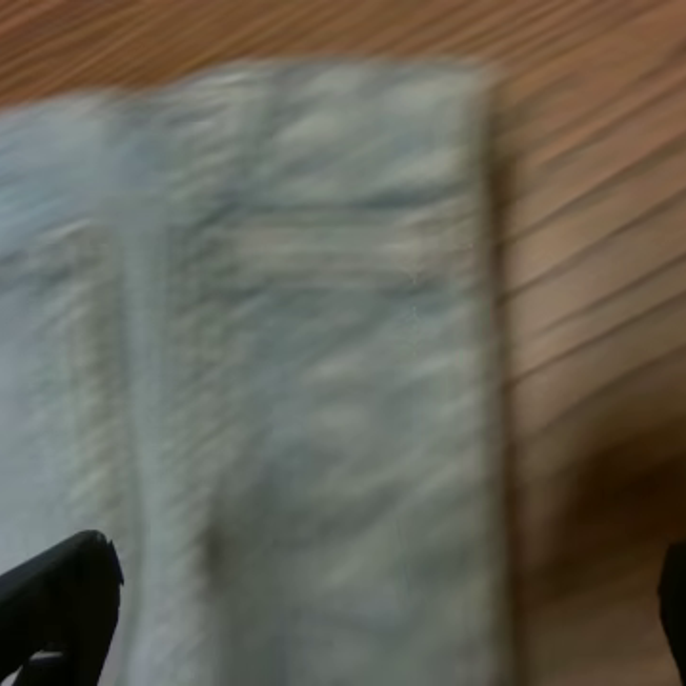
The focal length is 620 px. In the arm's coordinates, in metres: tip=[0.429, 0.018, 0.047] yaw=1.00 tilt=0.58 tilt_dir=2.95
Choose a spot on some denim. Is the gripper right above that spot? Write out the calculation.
Denim: at (138, 296)
Where the gripper would land: (442, 509)
Error right in the picture ≈ -0.087 m
Error up in the picture ≈ 0.054 m
Picture right, in the arm's axes = (cos(yaw), sin(yaw)) = (cos(1.00), sin(1.00)) = (0.540, 0.841)
Picture up, in the arm's axes = (-sin(yaw), cos(yaw)) = (-0.841, 0.540)
Move = error right × picture right + error up × picture up = -0.087 × (0.540, 0.841) + 0.054 × (-0.841, 0.540) = (-0.092, -0.044) m
New position = tip + move = (0.429, 0.018) + (-0.092, -0.044) = (0.337, -0.026) m
Distance to move = √((-0.092)² + (-0.044)²) = 0.102 m
Lined up (within 0.02 m)? 0.102 ≥ 0.02, so no
